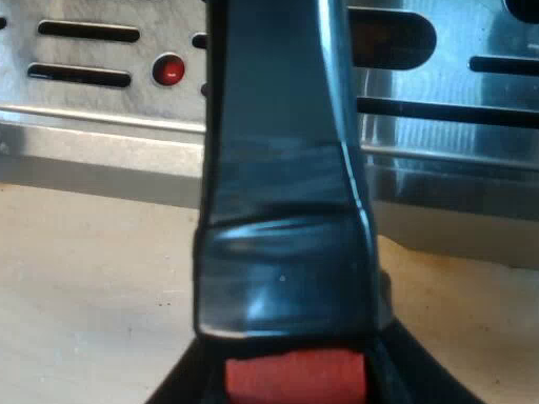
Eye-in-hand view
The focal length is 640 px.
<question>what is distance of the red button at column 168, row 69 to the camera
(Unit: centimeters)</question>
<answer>Somewhere near 20.9 centimeters.</answer>
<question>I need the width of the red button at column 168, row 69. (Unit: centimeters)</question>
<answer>About 1.1 centimeters.</answer>
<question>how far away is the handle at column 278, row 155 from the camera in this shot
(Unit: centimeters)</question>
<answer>That's 9.2 centimeters.</answer>
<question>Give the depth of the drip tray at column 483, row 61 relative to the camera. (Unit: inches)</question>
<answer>7.5 inches, roughly.</answer>
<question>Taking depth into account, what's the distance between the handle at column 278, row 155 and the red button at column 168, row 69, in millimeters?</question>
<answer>Close to 129 millimeters.</answer>
